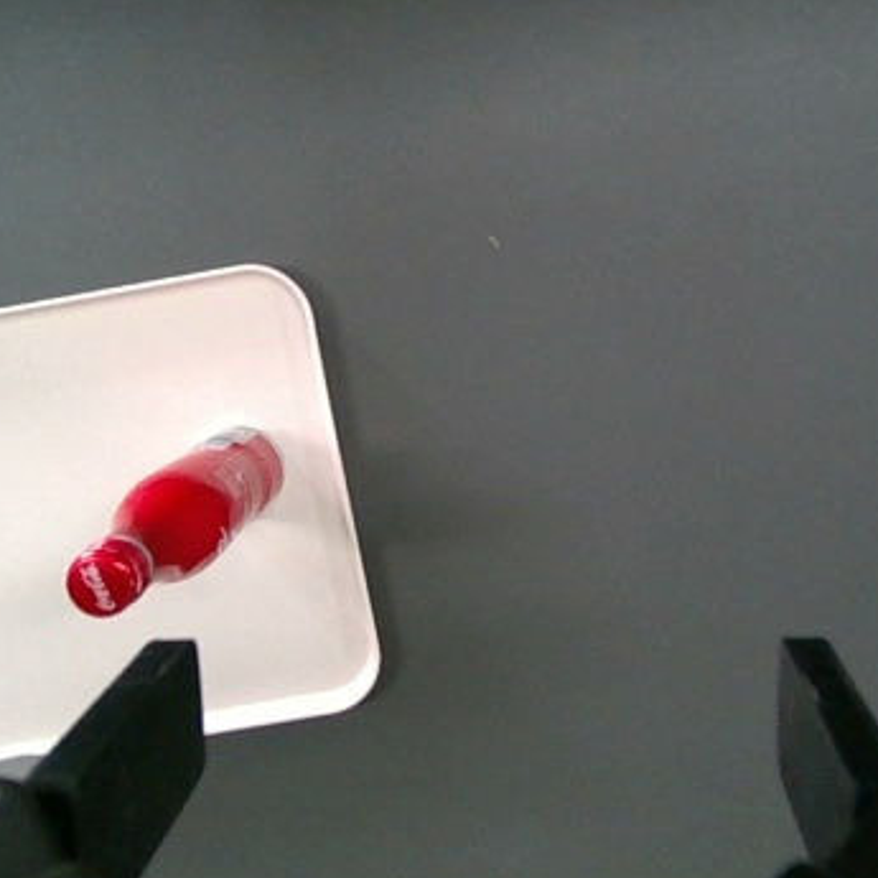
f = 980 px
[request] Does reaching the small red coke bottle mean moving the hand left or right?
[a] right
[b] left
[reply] b
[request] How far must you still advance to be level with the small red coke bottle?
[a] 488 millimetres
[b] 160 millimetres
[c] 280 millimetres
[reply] c
